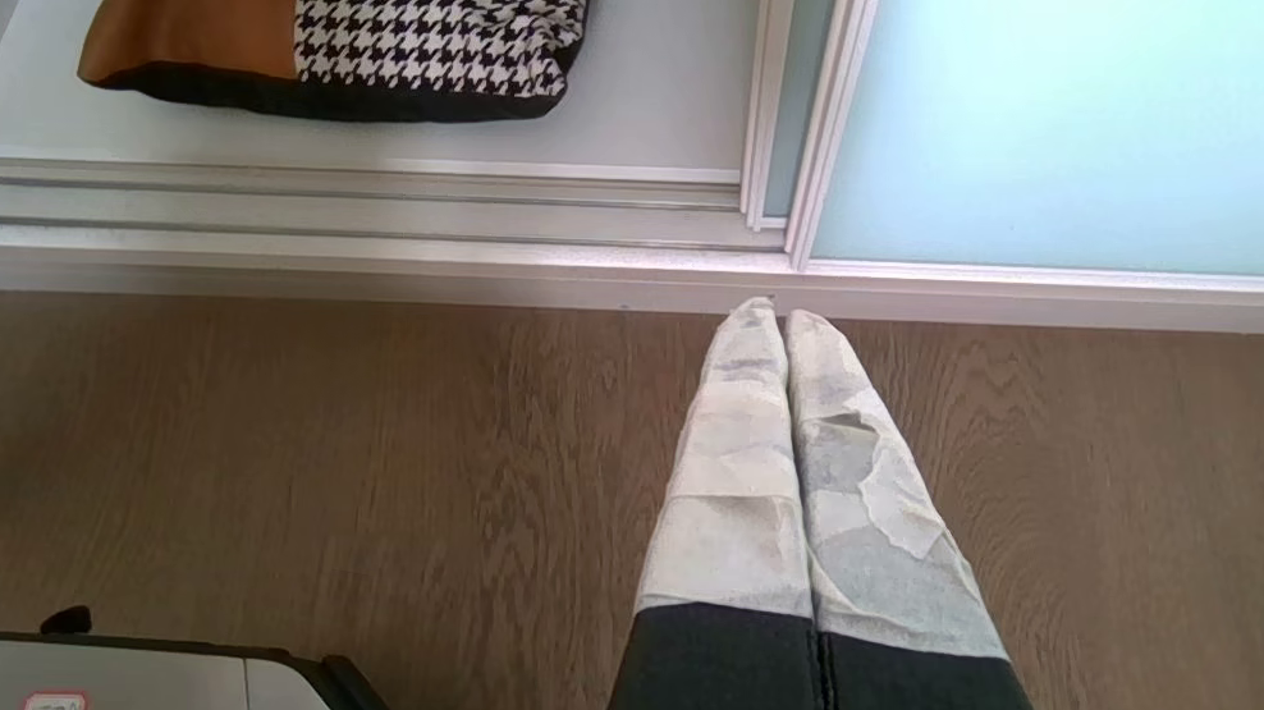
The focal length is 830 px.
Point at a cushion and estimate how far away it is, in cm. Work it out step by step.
Position in the image: (343, 17)
Edges: (96, 17), (585, 17)
Apparent size = 585 − 96 = 489 px
Physical size ≈ 40.0 cm
Depth = focal length × physical size ÷ apparent size = 830 × 40.0 ÷ 489 = 67.9 cm
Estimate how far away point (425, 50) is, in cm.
67.3
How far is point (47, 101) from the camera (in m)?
0.774
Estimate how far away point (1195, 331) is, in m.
0.803
